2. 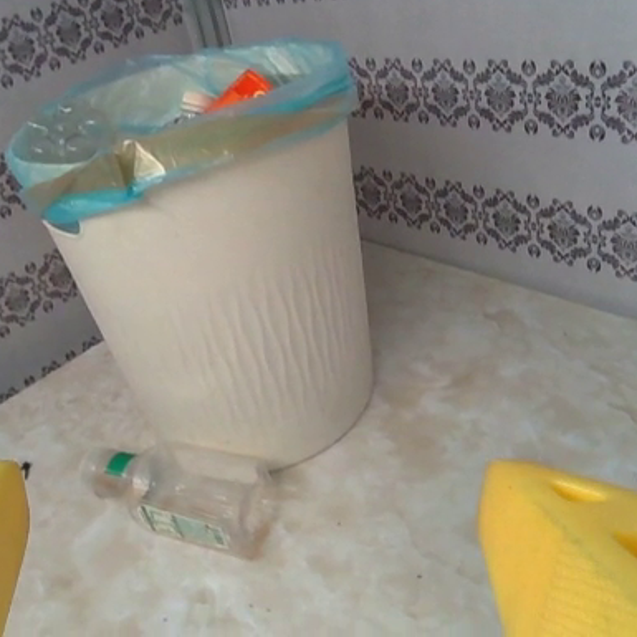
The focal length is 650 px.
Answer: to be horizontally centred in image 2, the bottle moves right.
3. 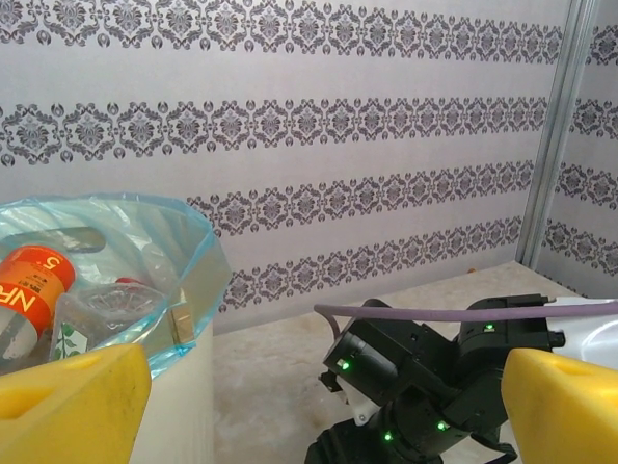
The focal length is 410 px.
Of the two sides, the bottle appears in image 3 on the left.
